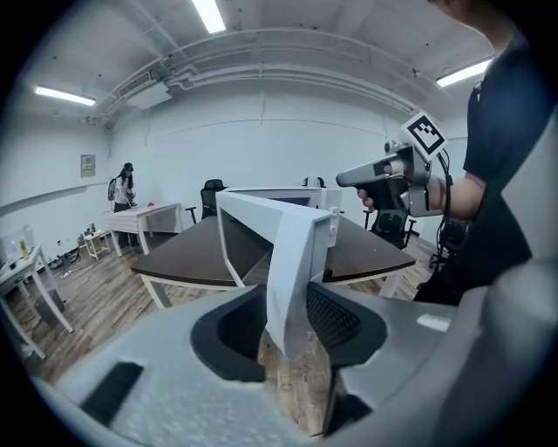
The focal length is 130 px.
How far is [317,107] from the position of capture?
1.90 metres

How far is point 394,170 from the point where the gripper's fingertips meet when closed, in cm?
20.2

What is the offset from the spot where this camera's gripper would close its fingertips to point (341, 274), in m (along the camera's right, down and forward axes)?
(0.183, 0.123, 0.286)

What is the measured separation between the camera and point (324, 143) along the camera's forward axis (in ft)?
6.83

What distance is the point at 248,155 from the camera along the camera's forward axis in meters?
2.10

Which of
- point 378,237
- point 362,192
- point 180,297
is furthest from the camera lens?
point 180,297

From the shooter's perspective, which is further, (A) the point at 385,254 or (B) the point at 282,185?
(B) the point at 282,185

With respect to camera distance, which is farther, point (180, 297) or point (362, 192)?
point (180, 297)

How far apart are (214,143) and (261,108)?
1021 millimetres

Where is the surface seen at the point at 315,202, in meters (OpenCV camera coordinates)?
(0.119, -0.067, 0.482)

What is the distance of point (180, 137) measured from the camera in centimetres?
191.1

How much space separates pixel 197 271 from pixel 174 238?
39.5 centimetres

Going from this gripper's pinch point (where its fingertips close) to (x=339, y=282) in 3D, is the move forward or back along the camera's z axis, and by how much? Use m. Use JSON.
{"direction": "forward", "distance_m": 0.293}

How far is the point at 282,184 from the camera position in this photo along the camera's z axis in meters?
2.25

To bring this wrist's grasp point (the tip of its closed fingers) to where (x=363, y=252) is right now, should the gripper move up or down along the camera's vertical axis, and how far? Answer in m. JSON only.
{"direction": "down", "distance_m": 0.085}

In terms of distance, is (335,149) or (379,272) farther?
(335,149)

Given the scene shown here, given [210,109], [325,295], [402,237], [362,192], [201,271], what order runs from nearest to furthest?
[325,295], [362,192], [201,271], [402,237], [210,109]

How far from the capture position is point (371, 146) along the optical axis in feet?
6.87

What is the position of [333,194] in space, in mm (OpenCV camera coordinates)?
(187, -100, 469)

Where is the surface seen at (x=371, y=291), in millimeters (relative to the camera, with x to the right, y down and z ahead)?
(968, 768, 1186)

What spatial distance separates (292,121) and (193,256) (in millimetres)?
2444

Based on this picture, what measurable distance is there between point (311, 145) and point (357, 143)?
3.008ft

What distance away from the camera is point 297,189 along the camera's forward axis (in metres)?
0.44

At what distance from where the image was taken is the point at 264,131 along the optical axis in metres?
2.00

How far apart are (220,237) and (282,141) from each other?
2041mm

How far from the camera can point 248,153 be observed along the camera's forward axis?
6.841 feet

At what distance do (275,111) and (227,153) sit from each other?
3.629 ft
